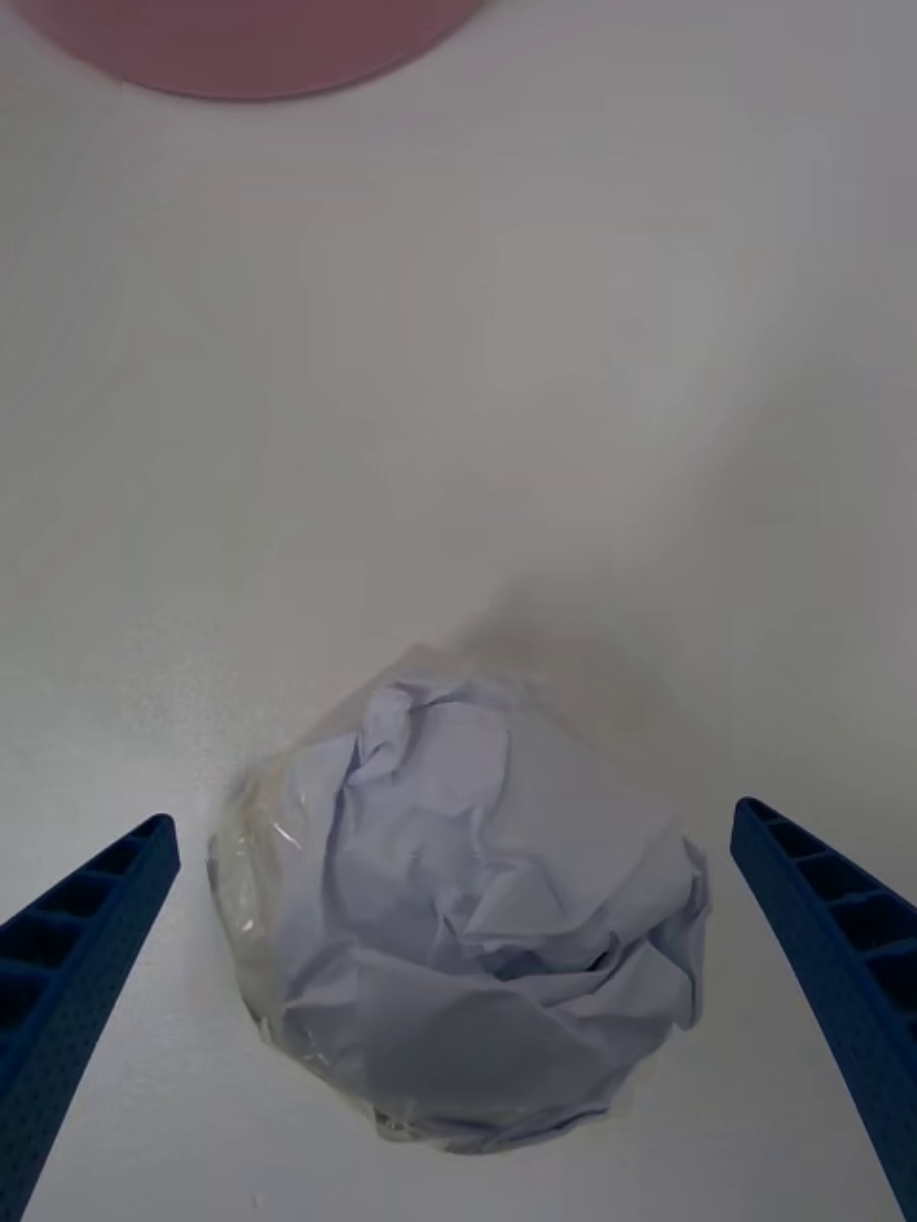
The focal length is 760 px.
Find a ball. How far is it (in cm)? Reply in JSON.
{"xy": [470, 919], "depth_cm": 8.9}
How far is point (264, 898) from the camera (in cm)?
10.1
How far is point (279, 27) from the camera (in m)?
0.172
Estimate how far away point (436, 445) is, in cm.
17.0
